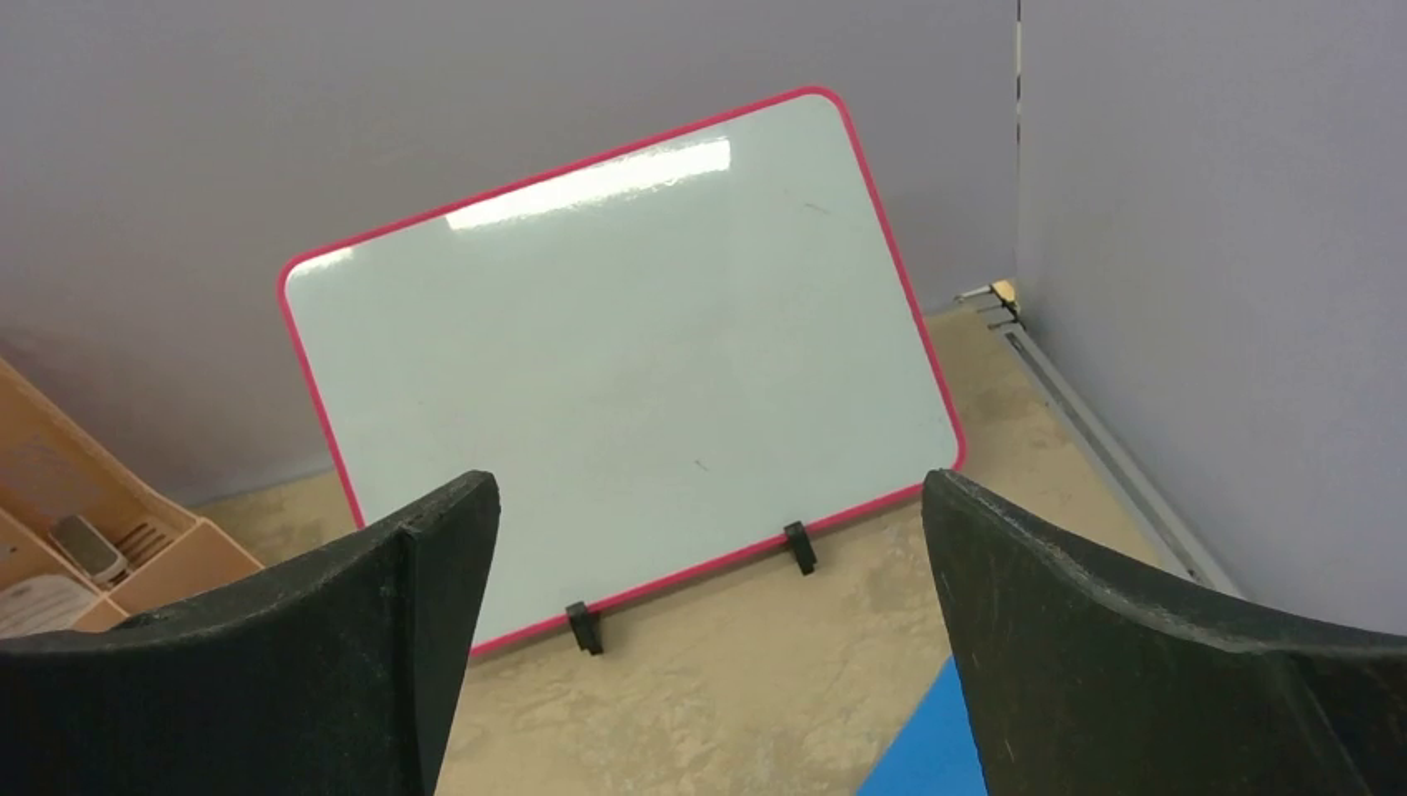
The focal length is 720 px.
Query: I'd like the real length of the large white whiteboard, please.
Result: 408 mm
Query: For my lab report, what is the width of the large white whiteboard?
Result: 291 mm
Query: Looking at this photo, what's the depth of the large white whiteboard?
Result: 498 mm
